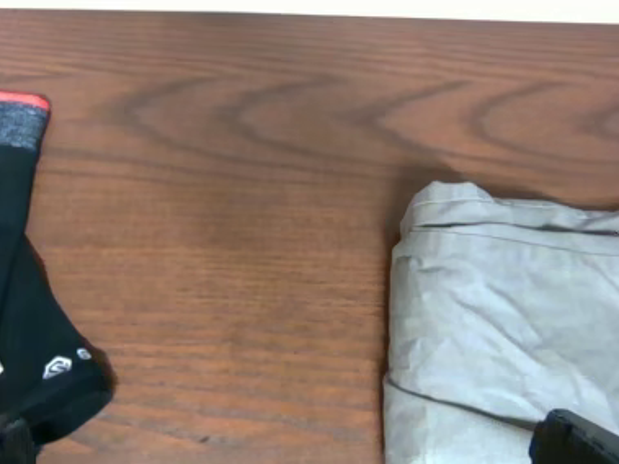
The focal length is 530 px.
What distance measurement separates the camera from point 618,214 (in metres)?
0.41

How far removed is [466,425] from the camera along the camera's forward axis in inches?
12.85

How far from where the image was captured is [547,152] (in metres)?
0.46

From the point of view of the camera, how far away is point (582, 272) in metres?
0.39

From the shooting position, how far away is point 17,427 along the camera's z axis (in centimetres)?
8.7

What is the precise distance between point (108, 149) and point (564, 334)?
0.36 m

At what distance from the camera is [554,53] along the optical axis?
0.49 m

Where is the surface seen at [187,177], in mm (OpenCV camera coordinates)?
(-95, -42, 410)

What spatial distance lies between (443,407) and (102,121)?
328mm

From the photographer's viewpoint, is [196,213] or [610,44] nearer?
[196,213]

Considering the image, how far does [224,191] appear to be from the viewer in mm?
409

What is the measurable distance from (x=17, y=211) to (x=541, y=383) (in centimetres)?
38.0

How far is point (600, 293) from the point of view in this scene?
384 millimetres

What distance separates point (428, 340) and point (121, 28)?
0.35 meters

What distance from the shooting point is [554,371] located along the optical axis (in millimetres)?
354

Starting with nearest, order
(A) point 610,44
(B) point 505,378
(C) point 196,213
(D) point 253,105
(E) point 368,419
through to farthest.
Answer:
(B) point 505,378, (E) point 368,419, (C) point 196,213, (D) point 253,105, (A) point 610,44

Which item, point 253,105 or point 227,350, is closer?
point 227,350

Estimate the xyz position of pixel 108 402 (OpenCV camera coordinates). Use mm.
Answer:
(-136, 116, 349)

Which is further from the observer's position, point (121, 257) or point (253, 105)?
point (253, 105)

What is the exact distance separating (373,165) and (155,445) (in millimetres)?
264

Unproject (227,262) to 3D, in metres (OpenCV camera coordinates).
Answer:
(-0.061, 0.023, 0.392)

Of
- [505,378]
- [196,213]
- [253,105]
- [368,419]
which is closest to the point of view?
[505,378]

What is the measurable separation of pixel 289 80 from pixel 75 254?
22.1 cm
